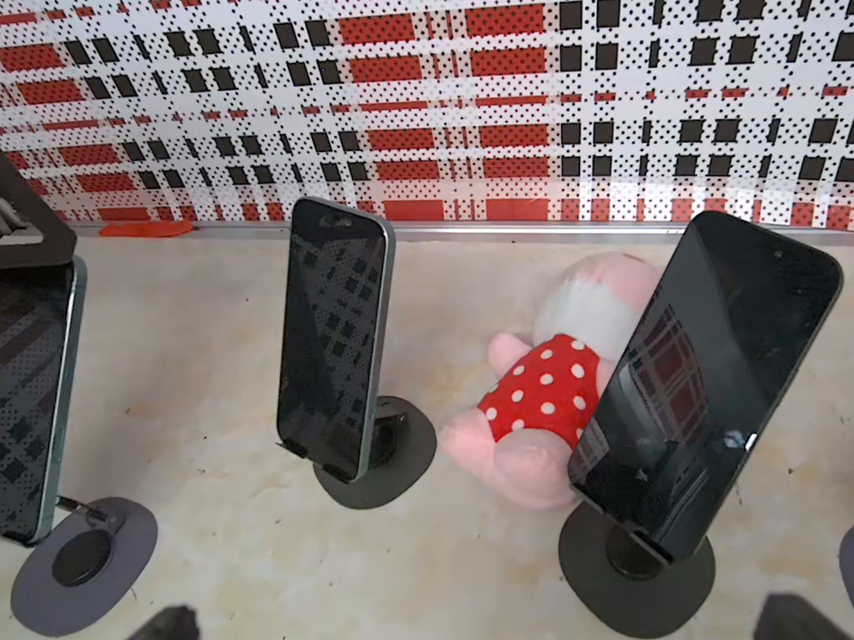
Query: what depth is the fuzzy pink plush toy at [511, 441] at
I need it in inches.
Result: Approx. 12 in
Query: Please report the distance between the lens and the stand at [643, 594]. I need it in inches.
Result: Approx. 12 in
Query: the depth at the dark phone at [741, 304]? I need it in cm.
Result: Approx. 26 cm
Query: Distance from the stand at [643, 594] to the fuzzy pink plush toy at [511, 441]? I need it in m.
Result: Approx. 0.11 m
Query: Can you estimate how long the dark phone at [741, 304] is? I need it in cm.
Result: Approx. 14 cm
